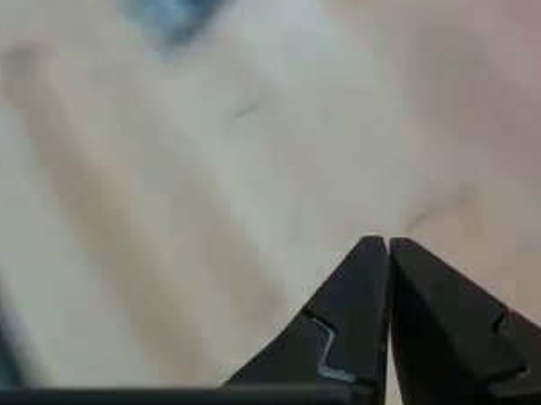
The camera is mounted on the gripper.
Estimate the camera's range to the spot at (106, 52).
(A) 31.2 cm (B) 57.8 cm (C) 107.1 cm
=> A
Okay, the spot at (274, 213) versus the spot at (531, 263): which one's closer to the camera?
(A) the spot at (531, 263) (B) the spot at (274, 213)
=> A
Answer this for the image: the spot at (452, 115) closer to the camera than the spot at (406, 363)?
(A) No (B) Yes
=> A
